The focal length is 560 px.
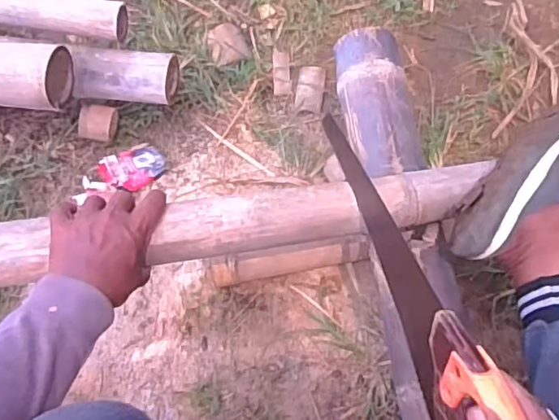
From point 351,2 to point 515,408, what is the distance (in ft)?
3.029

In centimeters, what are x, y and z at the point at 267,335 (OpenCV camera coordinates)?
(-1.6, 16.9, 75.9)

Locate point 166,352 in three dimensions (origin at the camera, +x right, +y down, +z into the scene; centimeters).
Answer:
(-15.2, 19.1, 75.6)

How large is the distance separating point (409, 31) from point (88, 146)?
0.639m

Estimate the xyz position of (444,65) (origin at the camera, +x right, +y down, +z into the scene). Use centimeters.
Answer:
(30.8, -27.0, 104.8)

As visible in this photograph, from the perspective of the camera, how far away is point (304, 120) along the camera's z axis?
0.950m

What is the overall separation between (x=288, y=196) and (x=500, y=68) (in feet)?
2.011

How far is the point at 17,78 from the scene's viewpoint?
2.432 feet

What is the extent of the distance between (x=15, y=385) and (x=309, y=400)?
40.5 centimetres

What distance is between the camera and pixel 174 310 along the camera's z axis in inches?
30.93

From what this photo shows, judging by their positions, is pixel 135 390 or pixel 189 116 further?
pixel 189 116

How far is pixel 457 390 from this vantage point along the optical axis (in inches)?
17.64

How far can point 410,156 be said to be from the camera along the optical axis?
72.6 centimetres

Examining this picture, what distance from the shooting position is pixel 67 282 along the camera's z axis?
49.6 cm

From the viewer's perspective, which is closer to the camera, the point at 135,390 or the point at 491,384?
the point at 491,384

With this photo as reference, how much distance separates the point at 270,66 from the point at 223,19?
0.159 m

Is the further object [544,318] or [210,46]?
[210,46]

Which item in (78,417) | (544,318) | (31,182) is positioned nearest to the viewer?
(78,417)

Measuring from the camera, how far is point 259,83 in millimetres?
1023

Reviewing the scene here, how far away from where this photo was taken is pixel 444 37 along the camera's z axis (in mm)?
1081

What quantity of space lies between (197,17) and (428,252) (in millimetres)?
704

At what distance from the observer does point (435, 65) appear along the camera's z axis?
105.1 cm

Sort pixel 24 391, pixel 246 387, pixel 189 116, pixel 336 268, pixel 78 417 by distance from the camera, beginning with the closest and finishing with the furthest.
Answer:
1. pixel 78 417
2. pixel 24 391
3. pixel 246 387
4. pixel 336 268
5. pixel 189 116
